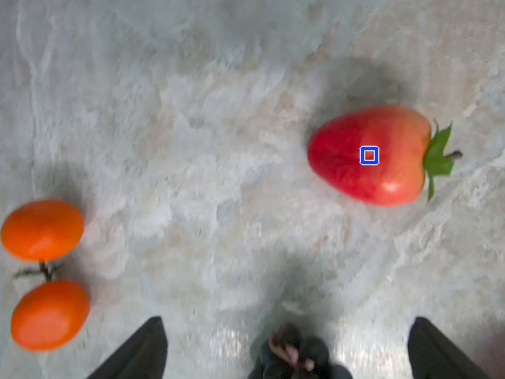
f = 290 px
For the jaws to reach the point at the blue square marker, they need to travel 4.8 cm to the right, 1.3 cm up and 9.1 cm forward.
